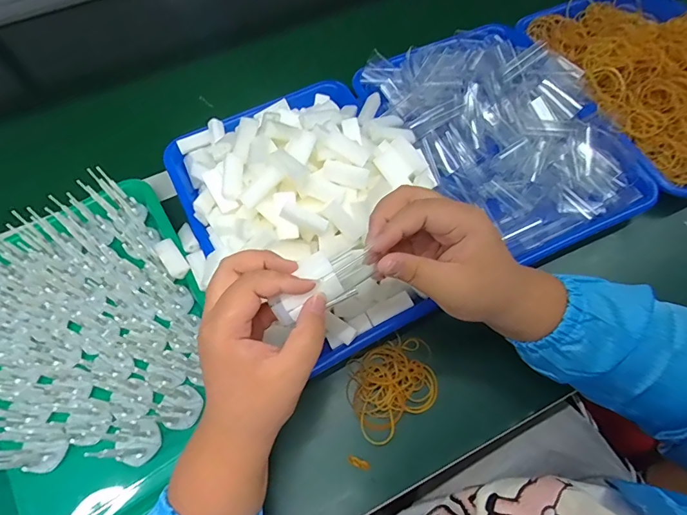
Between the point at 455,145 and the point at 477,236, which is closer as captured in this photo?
the point at 477,236

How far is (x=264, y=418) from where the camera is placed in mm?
287

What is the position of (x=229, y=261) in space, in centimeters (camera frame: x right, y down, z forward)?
(-8.6, 0.3, 30.4)

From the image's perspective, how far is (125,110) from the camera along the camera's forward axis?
66.0 centimetres

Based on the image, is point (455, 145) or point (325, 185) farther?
point (455, 145)

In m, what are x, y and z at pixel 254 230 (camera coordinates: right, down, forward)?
(-0.082, -0.025, 0.374)

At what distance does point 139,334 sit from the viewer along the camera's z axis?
15.90 inches

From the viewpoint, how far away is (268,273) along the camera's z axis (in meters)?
0.284

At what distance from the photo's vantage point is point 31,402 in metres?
0.367

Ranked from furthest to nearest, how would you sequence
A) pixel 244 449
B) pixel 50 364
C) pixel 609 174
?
pixel 609 174 → pixel 50 364 → pixel 244 449

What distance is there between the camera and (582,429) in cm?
49.4

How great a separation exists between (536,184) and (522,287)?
0.594 ft

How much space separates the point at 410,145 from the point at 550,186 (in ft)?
0.537

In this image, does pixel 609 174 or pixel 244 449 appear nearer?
pixel 244 449

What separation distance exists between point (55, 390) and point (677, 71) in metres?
0.756

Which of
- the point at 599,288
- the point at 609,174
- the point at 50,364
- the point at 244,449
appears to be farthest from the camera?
the point at 609,174

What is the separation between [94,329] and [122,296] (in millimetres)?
40

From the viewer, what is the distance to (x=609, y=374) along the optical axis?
0.327m

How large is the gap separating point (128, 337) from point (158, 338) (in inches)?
1.14

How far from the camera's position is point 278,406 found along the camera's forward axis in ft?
0.952

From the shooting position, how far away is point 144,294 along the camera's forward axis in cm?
41.9

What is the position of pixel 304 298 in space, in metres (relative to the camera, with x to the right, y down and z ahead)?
(-0.029, 0.030, 0.301)

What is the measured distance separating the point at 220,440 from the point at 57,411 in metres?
0.194
